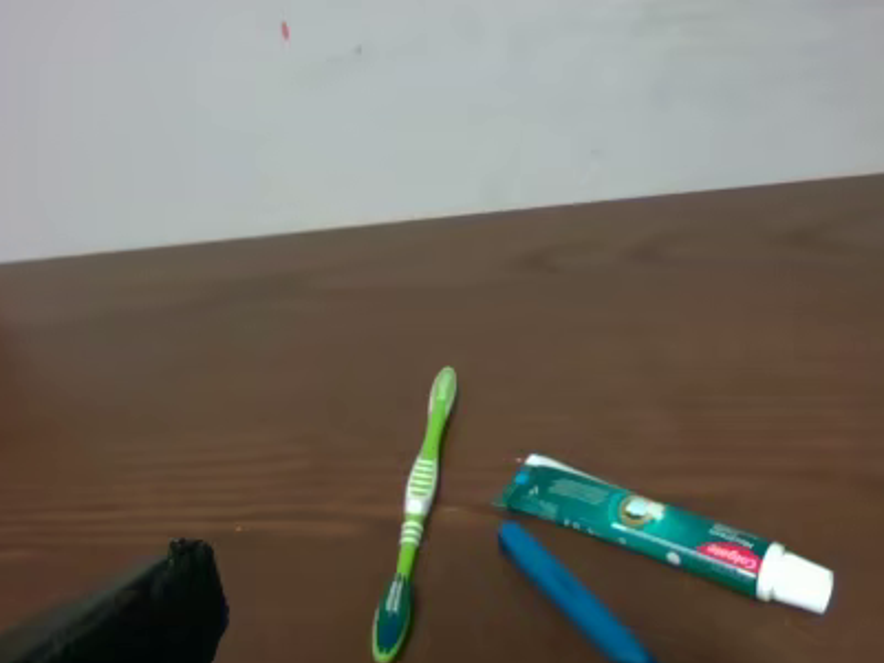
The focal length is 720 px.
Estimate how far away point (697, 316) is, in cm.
44.4
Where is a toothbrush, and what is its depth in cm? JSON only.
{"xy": [393, 611], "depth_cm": 27.4}
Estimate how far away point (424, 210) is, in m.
0.613
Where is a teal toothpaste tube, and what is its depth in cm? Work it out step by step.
Pixel: (554, 492)
Edge pixels: (515, 478), (830, 592)
Apparent span = sqrt((830 - 515)^2 + (592 - 478)^2) = 335 px
Real span: about 13.9 cm
Distance from the camera = focal length * real span / apparent span = 720 * 13.9 / 335 = 29.9 cm
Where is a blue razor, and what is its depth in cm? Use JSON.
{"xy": [545, 571], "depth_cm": 27.8}
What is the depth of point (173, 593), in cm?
8.3
